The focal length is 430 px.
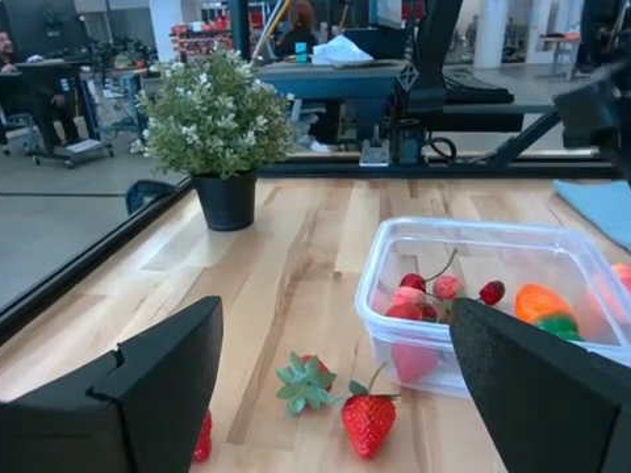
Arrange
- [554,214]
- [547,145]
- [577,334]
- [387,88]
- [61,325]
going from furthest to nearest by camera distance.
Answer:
[387,88]
[547,145]
[554,214]
[61,325]
[577,334]

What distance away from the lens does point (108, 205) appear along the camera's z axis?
2752 millimetres

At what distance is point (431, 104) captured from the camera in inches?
26.22

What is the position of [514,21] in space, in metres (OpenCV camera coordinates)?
(1.744, -1.887, 3.794)

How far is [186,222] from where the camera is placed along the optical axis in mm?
569

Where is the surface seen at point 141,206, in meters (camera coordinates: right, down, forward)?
(-0.255, -0.043, 0.612)

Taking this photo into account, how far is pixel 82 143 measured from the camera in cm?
372.8

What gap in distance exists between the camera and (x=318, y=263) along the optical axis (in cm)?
46.2

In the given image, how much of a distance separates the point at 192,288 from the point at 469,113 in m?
0.646

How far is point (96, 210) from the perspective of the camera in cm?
269.2

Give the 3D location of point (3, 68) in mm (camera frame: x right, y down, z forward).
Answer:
(-2603, -1397, 3422)

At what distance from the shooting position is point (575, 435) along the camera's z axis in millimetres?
67

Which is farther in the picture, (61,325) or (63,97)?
(63,97)

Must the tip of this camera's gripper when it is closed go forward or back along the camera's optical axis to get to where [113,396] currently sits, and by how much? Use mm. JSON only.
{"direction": "back", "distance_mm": 53}

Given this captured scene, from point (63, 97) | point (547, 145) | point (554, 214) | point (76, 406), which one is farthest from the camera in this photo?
point (63, 97)

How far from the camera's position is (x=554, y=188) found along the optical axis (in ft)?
2.048

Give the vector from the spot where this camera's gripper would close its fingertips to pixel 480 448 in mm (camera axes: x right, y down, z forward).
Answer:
(93, 107, 146)

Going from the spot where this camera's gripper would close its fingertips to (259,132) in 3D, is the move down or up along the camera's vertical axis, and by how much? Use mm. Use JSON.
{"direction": "up", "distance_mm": 138}

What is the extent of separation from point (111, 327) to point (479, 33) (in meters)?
4.106

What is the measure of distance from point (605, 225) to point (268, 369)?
42.8 cm

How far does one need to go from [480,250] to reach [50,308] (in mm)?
420

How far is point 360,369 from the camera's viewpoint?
32.2cm

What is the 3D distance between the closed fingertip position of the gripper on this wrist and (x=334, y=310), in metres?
0.283

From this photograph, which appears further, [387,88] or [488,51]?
[488,51]

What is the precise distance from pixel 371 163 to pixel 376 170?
0.015 metres

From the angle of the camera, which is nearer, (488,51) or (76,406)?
(76,406)

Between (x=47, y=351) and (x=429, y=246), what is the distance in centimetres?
35.9
